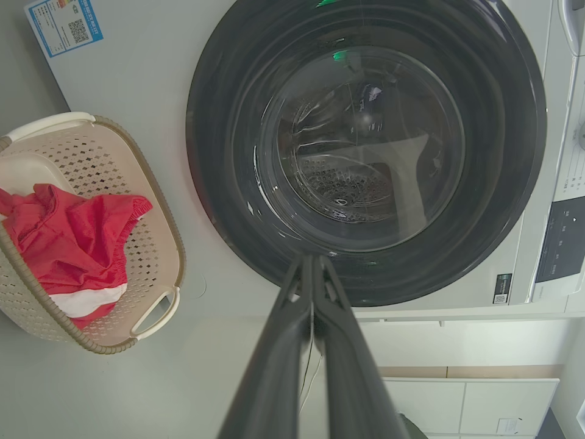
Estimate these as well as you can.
The actual distance between point 243,21 and point 14,43 is close to 344 millimeters.
Between point 225,34 and point 435,179, the nearer to the camera turns out to be point 225,34.
A string stretched from point 225,34 to point 172,269 would measure 346 millimeters.
The depth of point 172,269 is 495 millimeters.
In this image, the depth of point 152,263 is roughly 501 millimeters.
Between point 14,43 and point 243,21, the one that lies farther from the camera is point 14,43.
Point 152,263 and point 194,27 are 348 millimeters apart.
